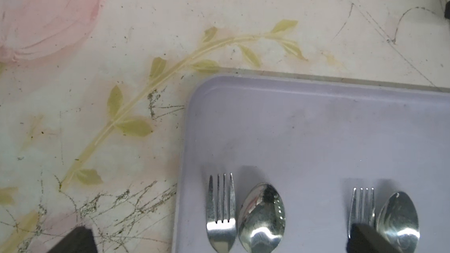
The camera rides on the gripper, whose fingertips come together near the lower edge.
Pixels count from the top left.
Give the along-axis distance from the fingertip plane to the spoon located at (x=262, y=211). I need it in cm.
roughly 7.7 cm
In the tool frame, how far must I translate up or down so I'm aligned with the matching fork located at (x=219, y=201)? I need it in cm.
down 8.3 cm
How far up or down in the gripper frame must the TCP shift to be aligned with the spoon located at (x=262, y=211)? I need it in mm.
down 78 mm
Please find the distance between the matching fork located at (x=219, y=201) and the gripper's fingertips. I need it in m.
roughly 0.123 m
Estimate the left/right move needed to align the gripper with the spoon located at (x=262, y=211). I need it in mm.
right 30 mm
